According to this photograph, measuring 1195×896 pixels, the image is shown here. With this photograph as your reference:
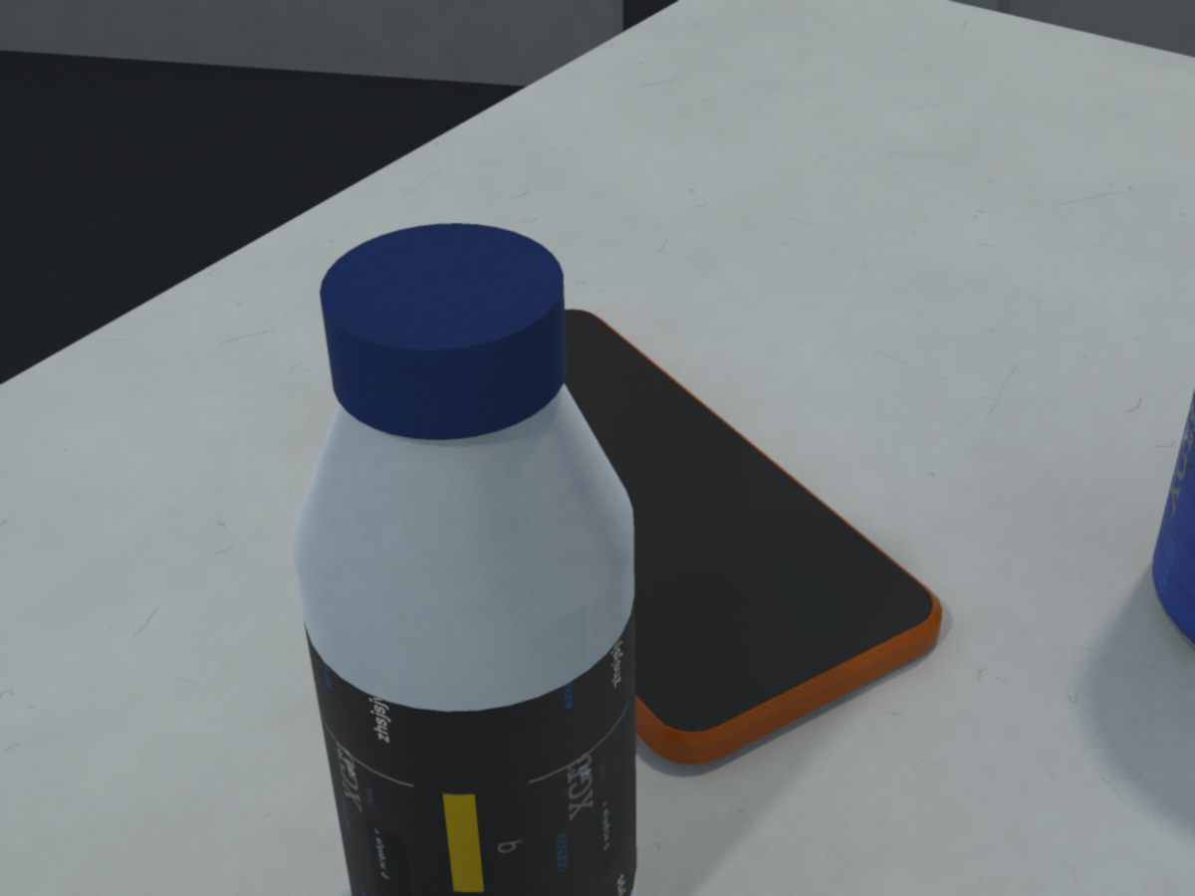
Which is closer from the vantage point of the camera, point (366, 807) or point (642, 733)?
point (366, 807)

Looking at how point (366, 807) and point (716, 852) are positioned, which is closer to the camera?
point (366, 807)

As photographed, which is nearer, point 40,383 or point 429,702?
point 429,702

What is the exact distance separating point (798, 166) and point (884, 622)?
21.1 centimetres

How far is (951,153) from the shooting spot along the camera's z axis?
49.7cm

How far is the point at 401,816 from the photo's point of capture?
0.23 m

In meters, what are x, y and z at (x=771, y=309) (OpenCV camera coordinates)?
(0.046, -0.037, 0.428)

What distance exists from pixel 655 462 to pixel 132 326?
0.507 feet

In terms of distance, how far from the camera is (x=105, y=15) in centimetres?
283.9

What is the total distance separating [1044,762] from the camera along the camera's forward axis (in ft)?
0.98

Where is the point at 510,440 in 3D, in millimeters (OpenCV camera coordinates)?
(-11, -1, 199)

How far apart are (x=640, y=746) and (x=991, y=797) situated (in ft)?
0.21

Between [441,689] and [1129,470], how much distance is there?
216mm

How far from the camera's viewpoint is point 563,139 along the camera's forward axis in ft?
1.67

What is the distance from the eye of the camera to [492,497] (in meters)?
0.20

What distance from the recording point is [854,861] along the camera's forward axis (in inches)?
11.14

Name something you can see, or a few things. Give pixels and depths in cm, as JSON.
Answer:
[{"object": "bottle", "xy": [468, 580], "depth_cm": 20.2}]

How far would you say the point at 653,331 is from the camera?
42.0cm
